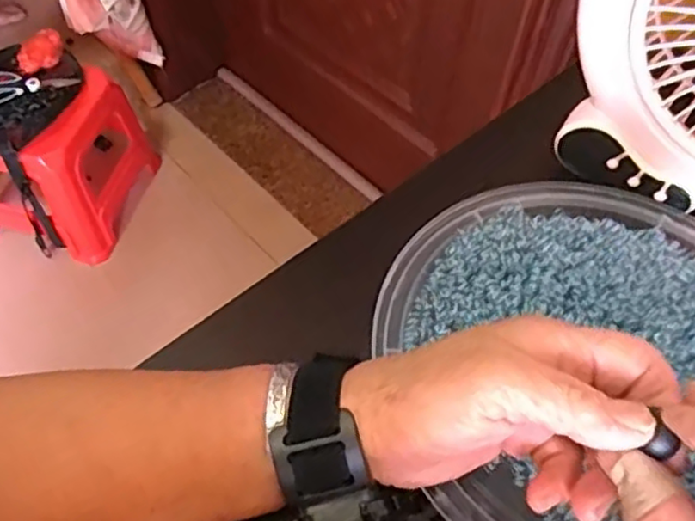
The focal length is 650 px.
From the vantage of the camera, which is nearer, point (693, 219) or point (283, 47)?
point (693, 219)

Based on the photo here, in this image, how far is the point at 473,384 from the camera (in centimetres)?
24.3

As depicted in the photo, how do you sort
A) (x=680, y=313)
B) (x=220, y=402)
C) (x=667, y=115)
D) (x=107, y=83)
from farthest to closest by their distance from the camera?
1. (x=107, y=83)
2. (x=667, y=115)
3. (x=680, y=313)
4. (x=220, y=402)

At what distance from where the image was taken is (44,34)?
45.82 inches

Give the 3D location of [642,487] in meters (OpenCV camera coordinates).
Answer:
(0.099, 0.077, 0.242)

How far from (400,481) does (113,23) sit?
1.287 metres

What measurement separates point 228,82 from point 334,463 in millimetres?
1438

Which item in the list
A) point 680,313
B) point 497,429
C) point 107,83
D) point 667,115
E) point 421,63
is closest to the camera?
point 497,429

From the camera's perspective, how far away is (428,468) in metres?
0.275

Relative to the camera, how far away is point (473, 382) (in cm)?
24.4

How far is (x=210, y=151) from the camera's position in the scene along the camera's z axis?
1437 mm

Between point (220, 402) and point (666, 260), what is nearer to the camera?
point (220, 402)

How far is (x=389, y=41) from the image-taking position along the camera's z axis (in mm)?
1094

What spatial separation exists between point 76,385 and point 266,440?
0.102 metres

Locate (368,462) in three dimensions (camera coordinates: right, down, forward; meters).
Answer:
(0.007, 0.080, 0.272)

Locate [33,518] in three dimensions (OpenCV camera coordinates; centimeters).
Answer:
(-14.2, 11.6, 29.1)

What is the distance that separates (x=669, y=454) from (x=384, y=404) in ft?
0.327

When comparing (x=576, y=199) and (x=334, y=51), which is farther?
(x=334, y=51)

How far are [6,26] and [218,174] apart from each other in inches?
34.08

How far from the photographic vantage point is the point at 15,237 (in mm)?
1332

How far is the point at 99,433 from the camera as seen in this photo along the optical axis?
0.940ft

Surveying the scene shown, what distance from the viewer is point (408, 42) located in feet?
3.496

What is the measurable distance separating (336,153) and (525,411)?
151.6 centimetres
